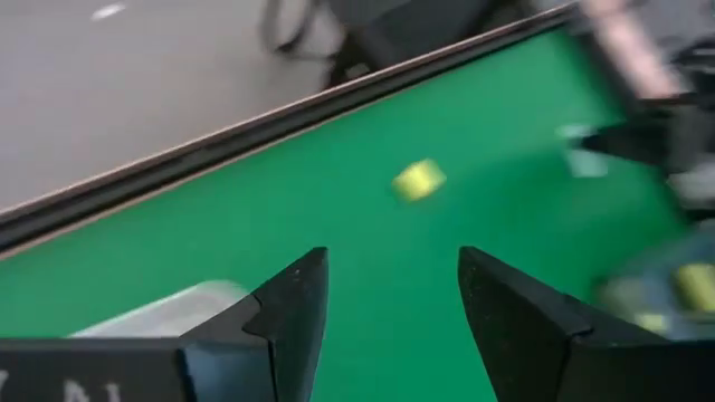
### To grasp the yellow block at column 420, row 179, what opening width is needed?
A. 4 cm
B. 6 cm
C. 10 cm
A

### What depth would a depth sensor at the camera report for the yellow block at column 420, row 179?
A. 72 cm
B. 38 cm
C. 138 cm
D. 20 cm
B

